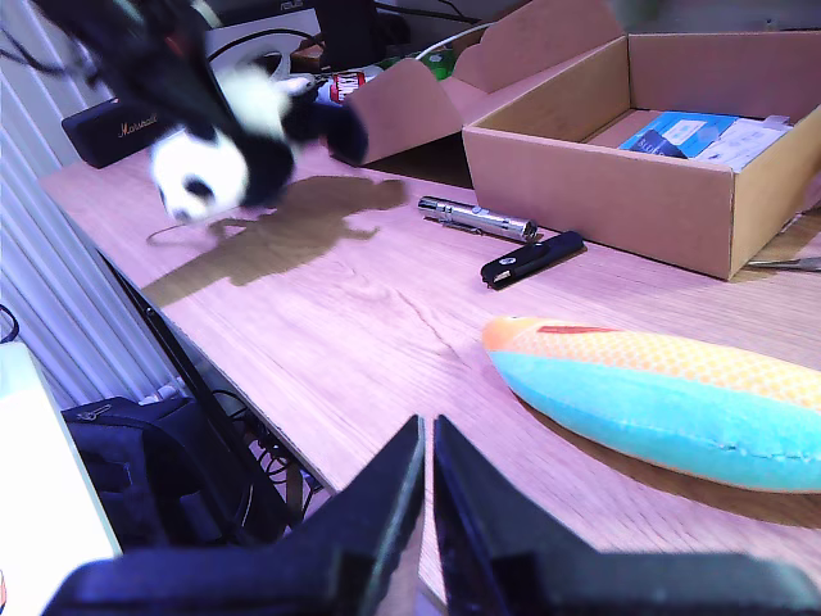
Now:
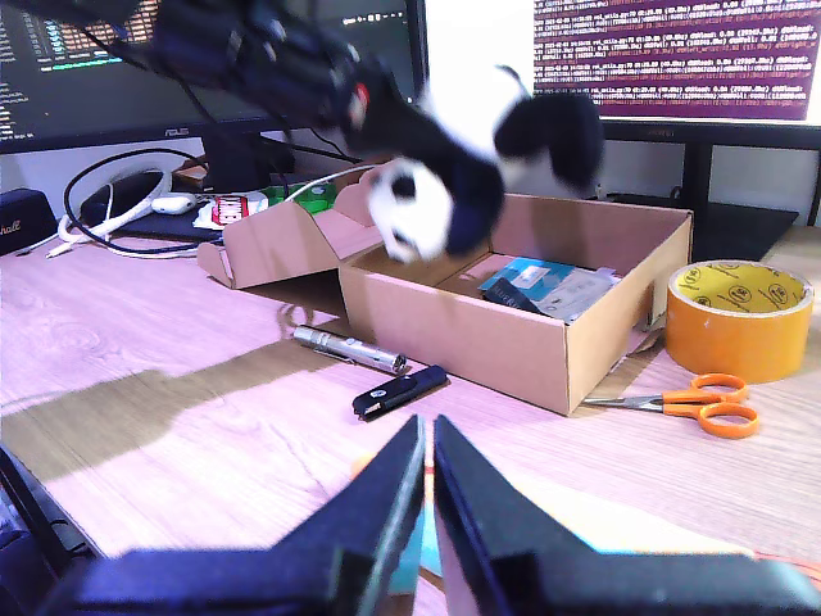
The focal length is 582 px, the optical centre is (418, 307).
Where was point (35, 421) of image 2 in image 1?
[187, 292]
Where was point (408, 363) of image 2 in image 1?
[539, 231]
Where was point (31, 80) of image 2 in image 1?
out of view
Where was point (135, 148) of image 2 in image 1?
[253, 30]
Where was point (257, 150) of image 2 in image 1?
[371, 19]
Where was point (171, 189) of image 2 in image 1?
[290, 71]
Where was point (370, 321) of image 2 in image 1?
[496, 186]
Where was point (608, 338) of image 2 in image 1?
[783, 189]
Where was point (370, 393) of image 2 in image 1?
[498, 261]
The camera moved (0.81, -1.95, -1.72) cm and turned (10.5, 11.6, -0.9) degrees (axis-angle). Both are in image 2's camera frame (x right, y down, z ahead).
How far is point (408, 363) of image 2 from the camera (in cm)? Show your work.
Same point in image 1: (539, 231)
Lens distortion: small
With the camera's turn undone = (539, 231) rotated by (-10.5, -11.6, 0.9) degrees = (419, 340)
Parallax in y = 340 - 363 = -23 px
Pixels from centre = 340 - 307 = 33 px
Depth = (focal length * move down - pixels from centre * move ahead) / parallax = (582 * (-1.95) - 33 * (-1.72)) / (-23) = (-1134.9 - (-56.76)) / (-23) = -1078.14 / (-23) = 46.9 cm
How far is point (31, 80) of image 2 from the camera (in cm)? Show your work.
Same point in image 1: out of view, so can't triangulate
Depth ≈ 76.7 cm
